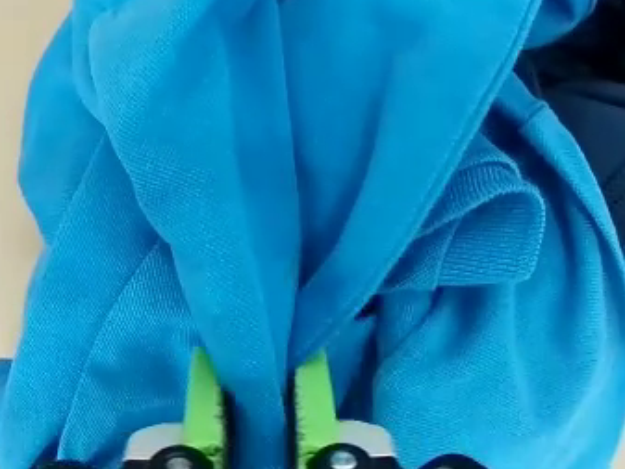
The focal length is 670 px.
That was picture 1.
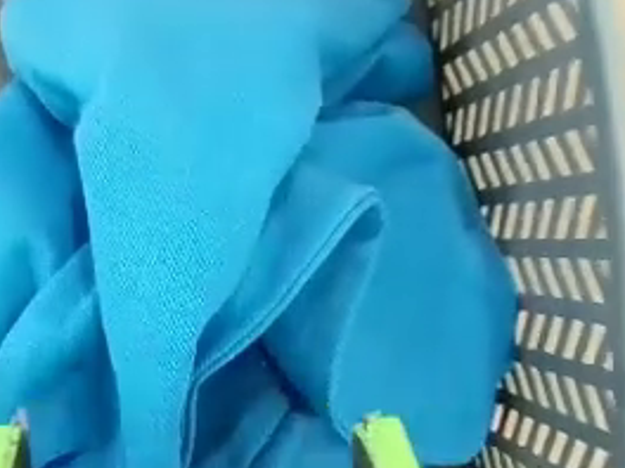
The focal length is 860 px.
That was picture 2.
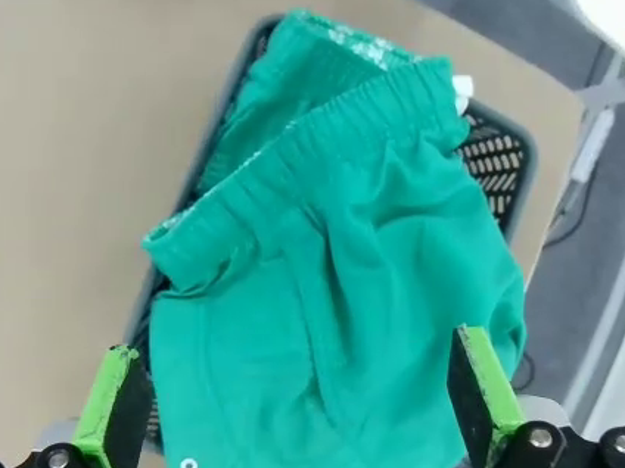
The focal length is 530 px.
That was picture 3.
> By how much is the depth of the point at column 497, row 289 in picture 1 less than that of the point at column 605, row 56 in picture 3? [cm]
135.4
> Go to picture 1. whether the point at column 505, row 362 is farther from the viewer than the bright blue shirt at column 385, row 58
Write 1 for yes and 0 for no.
1
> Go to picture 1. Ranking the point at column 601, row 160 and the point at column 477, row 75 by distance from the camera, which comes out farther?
point at column 601, row 160
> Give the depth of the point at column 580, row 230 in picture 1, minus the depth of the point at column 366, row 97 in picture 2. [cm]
-11.3
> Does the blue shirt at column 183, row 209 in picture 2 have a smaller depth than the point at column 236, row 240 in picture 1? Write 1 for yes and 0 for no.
0
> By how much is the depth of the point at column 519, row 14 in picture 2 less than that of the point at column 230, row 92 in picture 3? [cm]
8.7
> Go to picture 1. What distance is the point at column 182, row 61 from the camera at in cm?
12.1
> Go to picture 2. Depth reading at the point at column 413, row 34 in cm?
30.0
